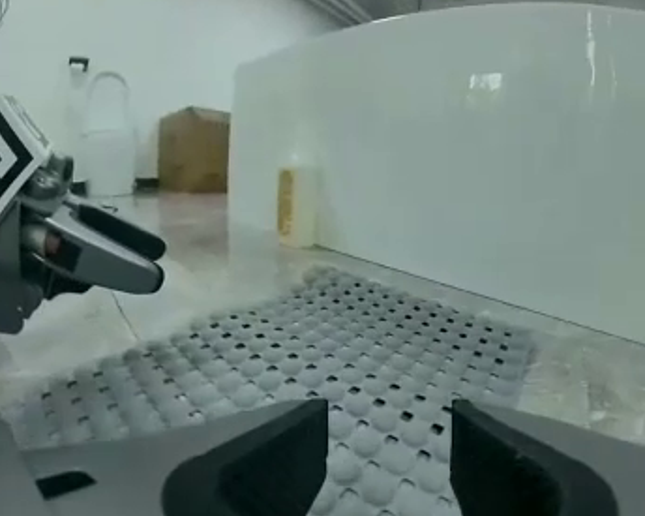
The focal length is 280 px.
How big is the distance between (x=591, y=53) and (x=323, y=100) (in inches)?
23.37

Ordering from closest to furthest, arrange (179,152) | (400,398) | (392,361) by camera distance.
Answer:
(400,398)
(392,361)
(179,152)

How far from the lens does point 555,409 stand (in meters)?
0.204

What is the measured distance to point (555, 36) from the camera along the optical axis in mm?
299

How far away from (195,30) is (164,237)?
2824 millimetres

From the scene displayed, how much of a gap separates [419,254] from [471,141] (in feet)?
0.819

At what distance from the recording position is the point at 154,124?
8.107 ft

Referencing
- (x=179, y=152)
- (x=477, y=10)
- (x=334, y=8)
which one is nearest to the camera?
(x=477, y=10)

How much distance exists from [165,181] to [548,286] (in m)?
2.863

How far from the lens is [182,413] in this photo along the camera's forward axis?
0.228 metres

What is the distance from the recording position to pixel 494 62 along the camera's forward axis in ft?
1.265

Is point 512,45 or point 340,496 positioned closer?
point 340,496

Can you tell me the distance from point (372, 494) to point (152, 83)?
10.643 feet

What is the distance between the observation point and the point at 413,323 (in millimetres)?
383

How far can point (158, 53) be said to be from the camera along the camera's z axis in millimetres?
2252

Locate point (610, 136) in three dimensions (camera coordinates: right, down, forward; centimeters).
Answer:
(43.4, -19.9, 27.7)

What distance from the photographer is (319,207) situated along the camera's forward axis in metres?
0.746

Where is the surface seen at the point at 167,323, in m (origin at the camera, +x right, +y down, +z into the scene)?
(-0.209, 0.085, 0.369)

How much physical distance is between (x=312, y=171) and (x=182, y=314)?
45.7cm

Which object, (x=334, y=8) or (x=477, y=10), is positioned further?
(x=334, y=8)

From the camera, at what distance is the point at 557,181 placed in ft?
1.156

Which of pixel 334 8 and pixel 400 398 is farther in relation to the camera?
pixel 334 8

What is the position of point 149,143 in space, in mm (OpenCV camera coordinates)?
(-1667, -1050, 2491)
